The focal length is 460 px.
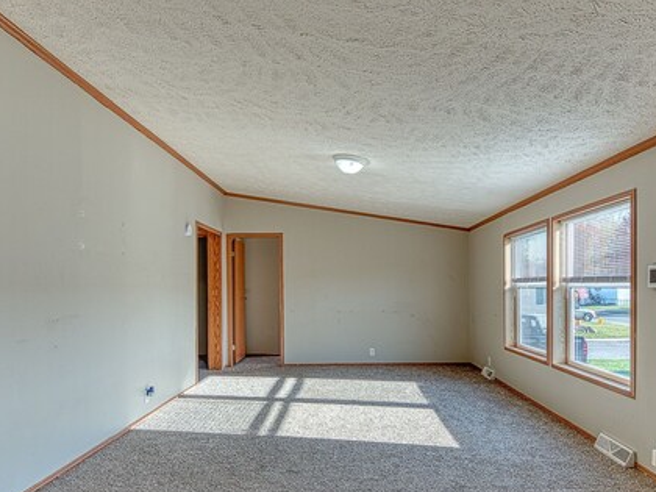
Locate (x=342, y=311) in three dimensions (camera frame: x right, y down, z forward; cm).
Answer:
(22, 98, 671)

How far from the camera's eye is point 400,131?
3318 millimetres

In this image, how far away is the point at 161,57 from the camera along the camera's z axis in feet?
8.86

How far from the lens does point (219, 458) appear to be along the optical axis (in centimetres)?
302

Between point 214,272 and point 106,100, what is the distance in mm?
3297

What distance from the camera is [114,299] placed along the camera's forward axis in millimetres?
3485

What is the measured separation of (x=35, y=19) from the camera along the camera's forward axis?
8.09 feet

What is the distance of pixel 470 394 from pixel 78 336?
3.79m

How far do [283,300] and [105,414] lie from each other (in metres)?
3.59

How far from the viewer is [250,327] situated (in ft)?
25.8

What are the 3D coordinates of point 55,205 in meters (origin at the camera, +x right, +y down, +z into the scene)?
(-1.64, -0.23, 2.84)

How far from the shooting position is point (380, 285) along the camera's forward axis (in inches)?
266

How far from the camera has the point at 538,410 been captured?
4.19 metres

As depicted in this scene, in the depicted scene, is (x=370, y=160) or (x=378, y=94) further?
(x=370, y=160)

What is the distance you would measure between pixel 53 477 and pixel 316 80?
9.10ft

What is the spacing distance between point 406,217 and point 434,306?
1.38 metres

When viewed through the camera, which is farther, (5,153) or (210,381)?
(210,381)

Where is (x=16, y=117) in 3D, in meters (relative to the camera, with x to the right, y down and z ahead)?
(-1.66, -0.67, 2.57)

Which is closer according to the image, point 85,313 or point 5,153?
point 5,153

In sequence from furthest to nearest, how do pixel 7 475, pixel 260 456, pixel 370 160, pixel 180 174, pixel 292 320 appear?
pixel 292 320 > pixel 180 174 > pixel 370 160 > pixel 260 456 > pixel 7 475

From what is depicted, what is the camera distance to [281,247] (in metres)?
6.77

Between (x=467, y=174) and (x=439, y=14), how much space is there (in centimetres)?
232

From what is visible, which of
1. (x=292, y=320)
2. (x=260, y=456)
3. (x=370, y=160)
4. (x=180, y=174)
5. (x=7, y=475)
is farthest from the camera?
(x=292, y=320)
